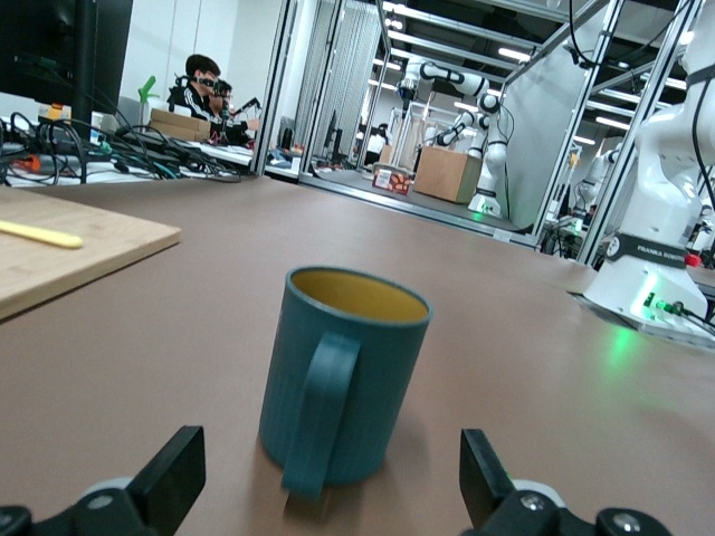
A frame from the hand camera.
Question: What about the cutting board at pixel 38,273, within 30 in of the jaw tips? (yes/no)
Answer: Yes

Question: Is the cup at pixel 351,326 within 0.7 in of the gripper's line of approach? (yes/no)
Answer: No

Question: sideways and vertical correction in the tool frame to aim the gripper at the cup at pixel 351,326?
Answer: 6 mm to the right, 34 mm up

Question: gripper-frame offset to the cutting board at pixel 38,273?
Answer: 239 mm to the left, 47 mm up, 172 mm forward

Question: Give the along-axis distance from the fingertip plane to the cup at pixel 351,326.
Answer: About 40 mm

